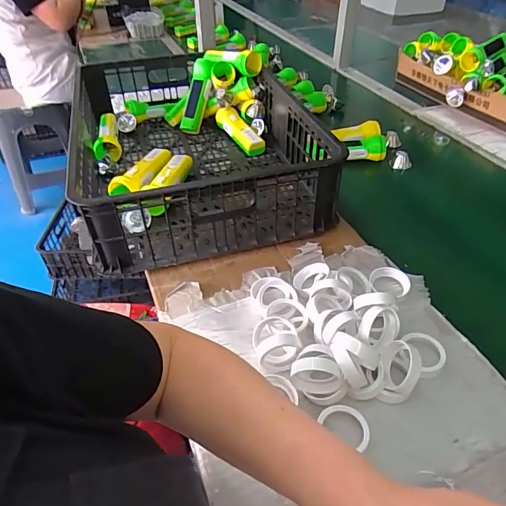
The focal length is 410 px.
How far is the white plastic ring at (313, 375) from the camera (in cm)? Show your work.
Edge pixels: (290, 376), (342, 376)
Actual span ≈ 5.6 cm
Apparent span = 342 - 290 = 52 px
Distance = focal length · actual span / apparent span = 410 · 5.6 / 52 = 44.2 cm
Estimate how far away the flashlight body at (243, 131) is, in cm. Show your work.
Edge pixels: (218, 109), (262, 153)
Actual span ≈ 13.0 cm
Apparent span = √((262 - 218)² + (153 - 109)²) = 62 px
Distance = focal length · actual span / apparent span = 410 · 13.0 / 62 = 86.0 cm
